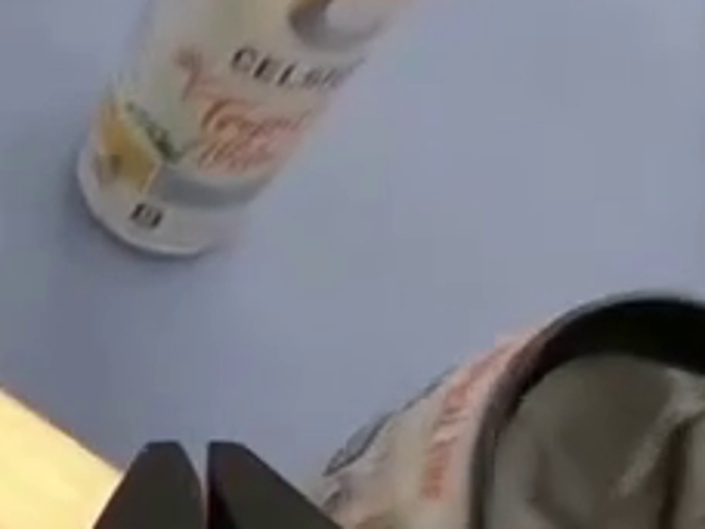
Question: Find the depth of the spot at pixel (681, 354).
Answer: It's about 11.6 cm away.

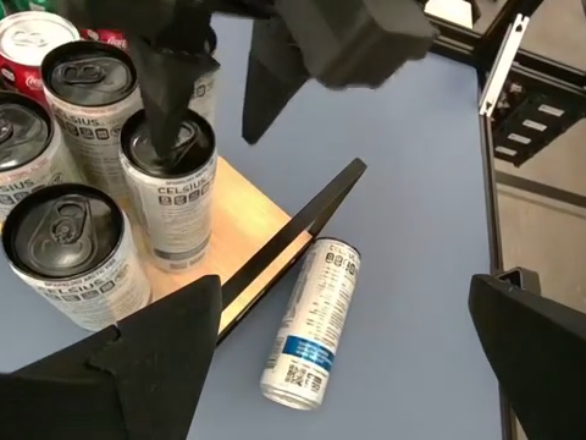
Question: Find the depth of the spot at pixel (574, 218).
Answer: It's about 153.1 cm away.

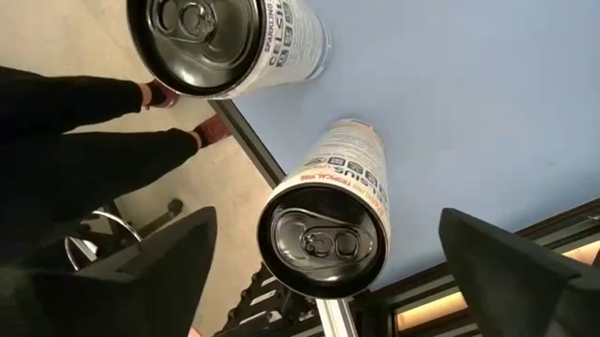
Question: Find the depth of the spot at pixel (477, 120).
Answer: It's about 21.6 cm away.

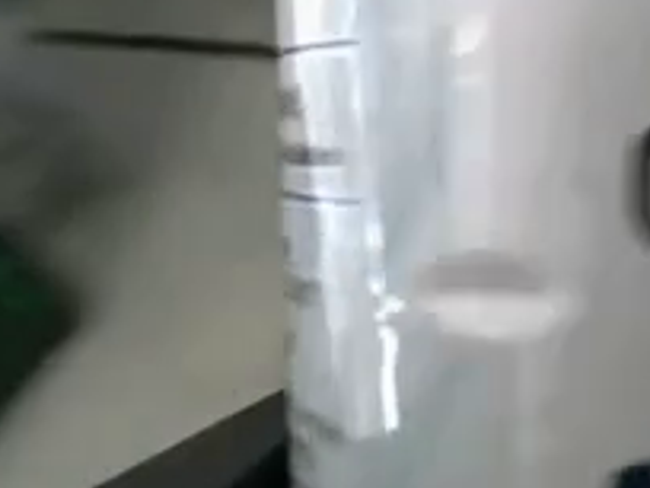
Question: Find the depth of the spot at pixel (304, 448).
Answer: It's about 7.9 cm away.

